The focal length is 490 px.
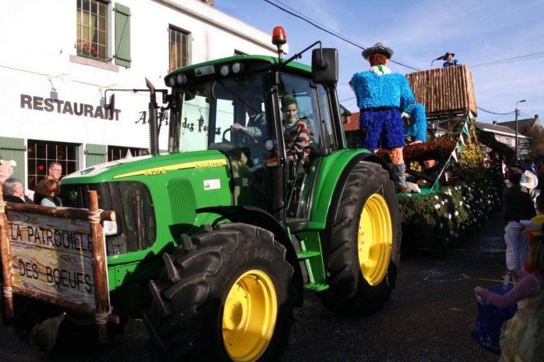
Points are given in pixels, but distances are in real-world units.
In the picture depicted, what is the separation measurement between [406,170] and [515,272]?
6.92m

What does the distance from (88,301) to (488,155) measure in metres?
12.0

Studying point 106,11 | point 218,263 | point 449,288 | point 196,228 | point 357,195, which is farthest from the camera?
point 106,11

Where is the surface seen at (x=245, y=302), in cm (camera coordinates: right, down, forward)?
(-18, 82, 324)

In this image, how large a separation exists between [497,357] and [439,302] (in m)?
1.35

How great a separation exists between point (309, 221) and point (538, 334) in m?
1.90

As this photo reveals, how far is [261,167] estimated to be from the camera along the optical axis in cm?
389

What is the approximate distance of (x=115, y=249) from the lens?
10.0 feet

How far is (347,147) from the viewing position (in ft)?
16.8

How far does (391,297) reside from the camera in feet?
17.3

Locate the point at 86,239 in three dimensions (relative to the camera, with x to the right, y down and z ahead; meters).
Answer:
(-1.11, 0.35, 2.88)

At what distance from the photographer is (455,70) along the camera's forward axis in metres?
10.7

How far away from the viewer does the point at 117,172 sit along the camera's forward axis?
3.14m

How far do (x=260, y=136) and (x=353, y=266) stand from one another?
1368 mm

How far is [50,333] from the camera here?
11.4ft

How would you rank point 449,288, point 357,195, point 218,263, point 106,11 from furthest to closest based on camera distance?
point 106,11 > point 449,288 > point 357,195 > point 218,263

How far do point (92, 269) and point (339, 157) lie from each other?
2.54 meters

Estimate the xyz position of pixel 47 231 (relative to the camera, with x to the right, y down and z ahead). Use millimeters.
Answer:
(-1432, 320, 3068)

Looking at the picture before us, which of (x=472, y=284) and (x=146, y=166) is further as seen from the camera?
(x=472, y=284)

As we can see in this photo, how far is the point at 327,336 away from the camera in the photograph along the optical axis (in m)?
4.10

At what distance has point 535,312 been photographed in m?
2.67

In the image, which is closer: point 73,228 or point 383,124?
point 73,228

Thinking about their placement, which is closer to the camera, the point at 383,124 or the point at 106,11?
the point at 383,124
